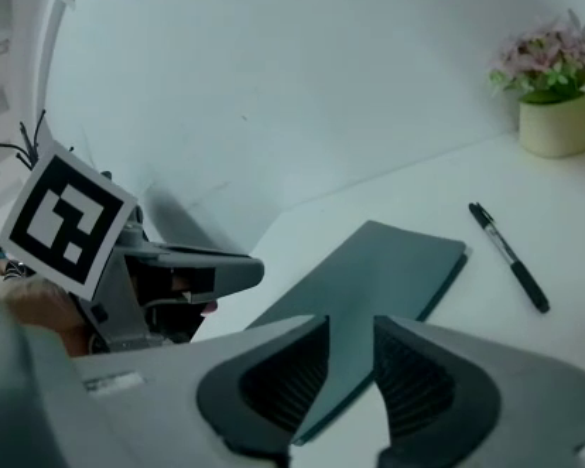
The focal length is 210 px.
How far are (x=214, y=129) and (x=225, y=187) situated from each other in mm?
171

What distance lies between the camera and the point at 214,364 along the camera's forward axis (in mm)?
68

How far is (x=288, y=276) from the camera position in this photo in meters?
0.325

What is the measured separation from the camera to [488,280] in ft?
0.426

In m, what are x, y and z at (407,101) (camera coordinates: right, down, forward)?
(0.208, -0.252, 0.314)

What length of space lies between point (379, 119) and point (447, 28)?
0.724 feet

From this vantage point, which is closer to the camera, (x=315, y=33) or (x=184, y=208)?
(x=315, y=33)

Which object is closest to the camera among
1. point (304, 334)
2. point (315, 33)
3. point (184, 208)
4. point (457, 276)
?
point (304, 334)

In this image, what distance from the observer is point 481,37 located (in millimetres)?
181

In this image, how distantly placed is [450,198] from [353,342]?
0.225 m

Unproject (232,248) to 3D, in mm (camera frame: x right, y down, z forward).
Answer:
(-220, 53, 802)

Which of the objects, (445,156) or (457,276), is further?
(445,156)

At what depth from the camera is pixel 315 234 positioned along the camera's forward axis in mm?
386

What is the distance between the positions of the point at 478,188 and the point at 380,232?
152 mm

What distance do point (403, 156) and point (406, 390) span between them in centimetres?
42.5

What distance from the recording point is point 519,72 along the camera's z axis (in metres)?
0.132

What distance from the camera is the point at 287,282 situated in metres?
0.316

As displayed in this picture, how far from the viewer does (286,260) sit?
36.9cm

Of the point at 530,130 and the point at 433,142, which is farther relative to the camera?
the point at 433,142

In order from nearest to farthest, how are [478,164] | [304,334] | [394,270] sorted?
[304,334], [394,270], [478,164]

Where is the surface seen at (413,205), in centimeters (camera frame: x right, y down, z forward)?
(17.5, -3.9, 27.6)

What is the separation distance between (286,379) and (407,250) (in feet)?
0.601

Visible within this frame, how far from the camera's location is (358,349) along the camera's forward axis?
161mm
